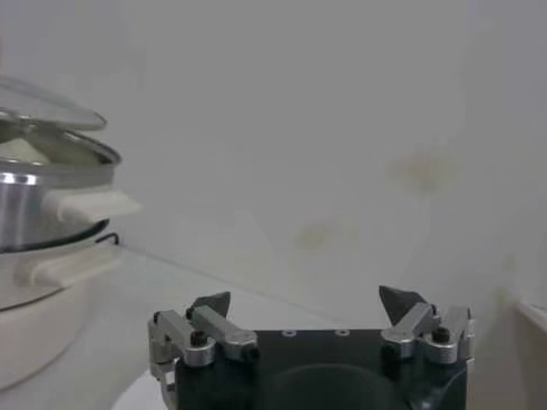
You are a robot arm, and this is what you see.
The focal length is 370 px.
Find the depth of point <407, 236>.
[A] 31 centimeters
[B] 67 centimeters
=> B
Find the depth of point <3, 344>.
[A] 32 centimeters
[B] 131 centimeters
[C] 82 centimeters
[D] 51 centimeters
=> A
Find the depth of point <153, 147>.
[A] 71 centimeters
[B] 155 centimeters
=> A
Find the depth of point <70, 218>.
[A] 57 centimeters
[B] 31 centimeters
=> B
